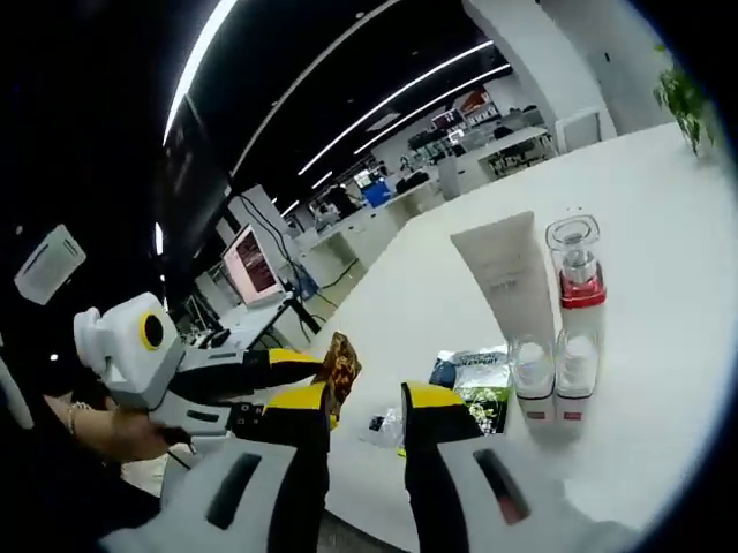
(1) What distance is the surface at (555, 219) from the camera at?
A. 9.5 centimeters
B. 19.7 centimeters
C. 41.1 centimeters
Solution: C
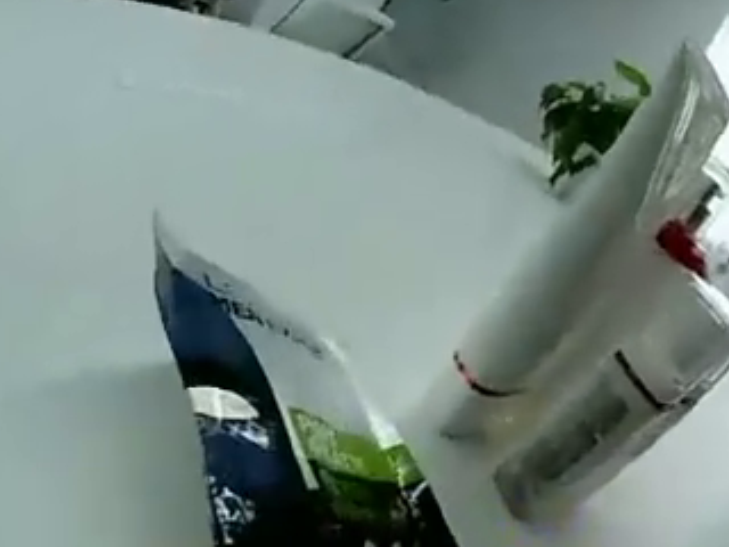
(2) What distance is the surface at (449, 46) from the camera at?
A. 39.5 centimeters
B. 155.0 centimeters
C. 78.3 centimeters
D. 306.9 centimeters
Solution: D
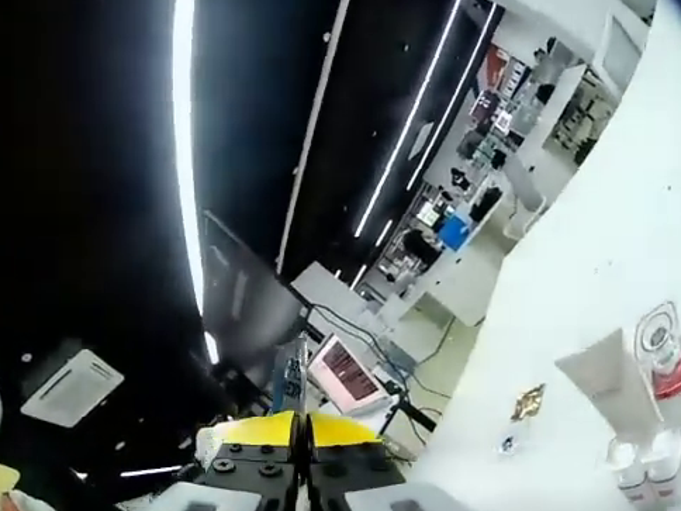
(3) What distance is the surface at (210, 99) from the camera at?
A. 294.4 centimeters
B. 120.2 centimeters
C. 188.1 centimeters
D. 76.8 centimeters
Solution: C
